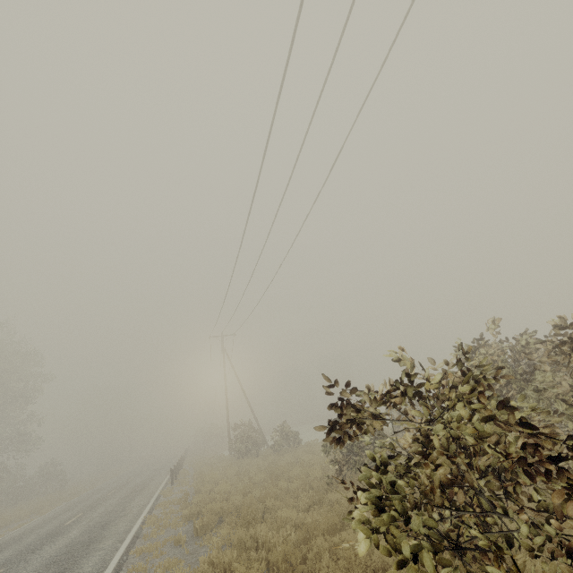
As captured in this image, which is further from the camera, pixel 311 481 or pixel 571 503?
pixel 311 481

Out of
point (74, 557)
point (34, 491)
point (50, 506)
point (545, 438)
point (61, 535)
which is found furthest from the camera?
point (34, 491)

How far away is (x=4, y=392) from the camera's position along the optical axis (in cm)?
2573

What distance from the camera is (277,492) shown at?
1007 cm

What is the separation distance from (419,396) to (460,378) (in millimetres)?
899

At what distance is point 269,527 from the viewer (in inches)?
292

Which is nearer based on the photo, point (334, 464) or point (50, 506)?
point (334, 464)

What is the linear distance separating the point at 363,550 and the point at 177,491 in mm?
18516

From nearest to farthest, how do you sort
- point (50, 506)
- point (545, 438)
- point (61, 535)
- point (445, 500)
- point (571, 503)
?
point (571, 503), point (545, 438), point (445, 500), point (61, 535), point (50, 506)

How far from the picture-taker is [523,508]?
3.12 meters

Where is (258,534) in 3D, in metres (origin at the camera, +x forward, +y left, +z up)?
(7.04, 0.69, -6.10)

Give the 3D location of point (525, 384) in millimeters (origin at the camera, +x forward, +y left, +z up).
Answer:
(6234, -5212, -2133)

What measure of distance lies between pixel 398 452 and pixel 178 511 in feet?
42.5

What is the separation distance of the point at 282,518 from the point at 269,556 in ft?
7.81

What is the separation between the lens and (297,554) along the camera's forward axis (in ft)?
17.6

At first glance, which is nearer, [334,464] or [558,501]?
[558,501]

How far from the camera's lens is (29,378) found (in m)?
32.7

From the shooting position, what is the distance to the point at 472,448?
3.10m

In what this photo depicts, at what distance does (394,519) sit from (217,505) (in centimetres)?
938
